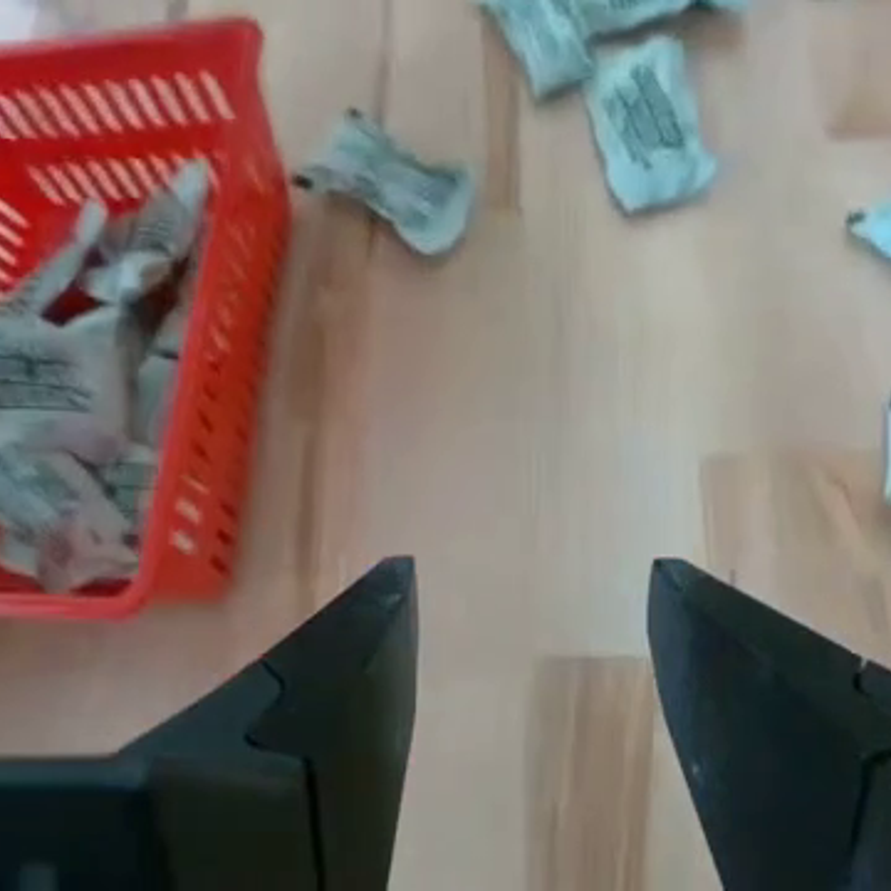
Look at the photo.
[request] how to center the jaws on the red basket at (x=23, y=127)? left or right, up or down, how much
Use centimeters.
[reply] 13.8 centimetres left, 6.5 centimetres up
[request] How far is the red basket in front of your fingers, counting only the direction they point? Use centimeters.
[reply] 15.2 centimetres
